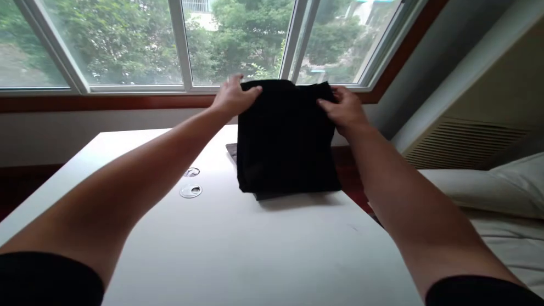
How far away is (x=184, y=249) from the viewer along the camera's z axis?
0.359m

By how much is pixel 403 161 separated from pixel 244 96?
0.934 feet

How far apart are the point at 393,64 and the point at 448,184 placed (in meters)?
1.196

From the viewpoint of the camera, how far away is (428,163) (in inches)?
71.47

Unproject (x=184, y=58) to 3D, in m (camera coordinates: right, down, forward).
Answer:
(-0.546, -0.785, 0.941)

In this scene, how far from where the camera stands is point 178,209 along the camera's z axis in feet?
1.385

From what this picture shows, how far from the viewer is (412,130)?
1769mm

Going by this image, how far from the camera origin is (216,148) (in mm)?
708

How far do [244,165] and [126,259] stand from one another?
0.395 m

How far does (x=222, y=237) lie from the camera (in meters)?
0.385

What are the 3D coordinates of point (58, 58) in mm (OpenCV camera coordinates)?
(-1221, -726, 699)

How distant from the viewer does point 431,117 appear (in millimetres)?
1598

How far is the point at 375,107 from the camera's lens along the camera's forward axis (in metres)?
1.792

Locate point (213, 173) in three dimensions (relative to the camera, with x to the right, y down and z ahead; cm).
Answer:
(-20.5, 9.7, 57.1)

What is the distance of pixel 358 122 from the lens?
0.347 m
